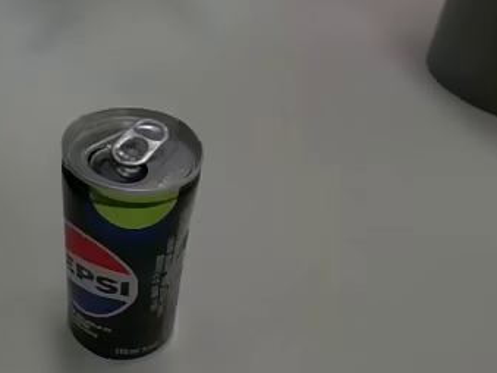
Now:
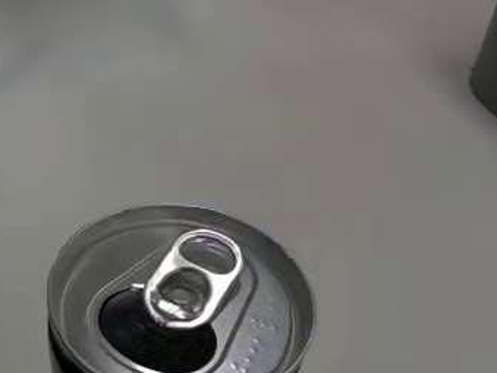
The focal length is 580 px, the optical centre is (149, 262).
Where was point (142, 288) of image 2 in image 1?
[112, 146]
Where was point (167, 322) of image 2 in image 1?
[123, 161]
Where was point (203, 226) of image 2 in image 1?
[148, 118]
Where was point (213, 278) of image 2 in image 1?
[150, 142]
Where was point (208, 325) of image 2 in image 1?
[145, 164]
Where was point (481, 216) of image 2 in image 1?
[404, 163]
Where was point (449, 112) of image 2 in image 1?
[401, 85]
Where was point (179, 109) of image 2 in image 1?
[177, 73]
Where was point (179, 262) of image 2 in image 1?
[133, 134]
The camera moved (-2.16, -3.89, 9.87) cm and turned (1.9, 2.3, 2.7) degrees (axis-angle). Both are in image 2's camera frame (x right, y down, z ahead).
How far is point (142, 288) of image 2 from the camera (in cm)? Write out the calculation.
Same point in image 1: (112, 146)
Lens distortion: small
Corrected for the turn = (112, 146) rotated by (-1.9, -2.3, -2.7) degrees = (84, 168)
Shift in y = 168 - 288 = -120 px
Pixels from centre = 168 - 262 = -94 px
Depth = (focal length * move down - pixels from centre * move ahead) / shift = (580 * (-3.89) - (-94) * 9.87) / (-120) = (-2256.2 - (-927.78)) / (-120) = -1328.42 / (-120) = 11.1 cm
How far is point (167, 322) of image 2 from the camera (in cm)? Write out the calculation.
Same point in image 1: (123, 161)
Lens distortion: small
Corrected for the turn = (123, 161) rotated by (-1.9, -2.3, -2.7) degrees = (96, 182)
Shift in y = 182 - 322 = -140 px
Pixels from centre = 182 - 262 = -80 px
Depth = (focal length * move down - pixels from centre * move ahead) / shift = (580 * (-3.89) - (-80) * 9.87) / (-140) = (-2256.2 - (-789.6)) / (-140) = -1466.6 / (-140) = 10.5 cm
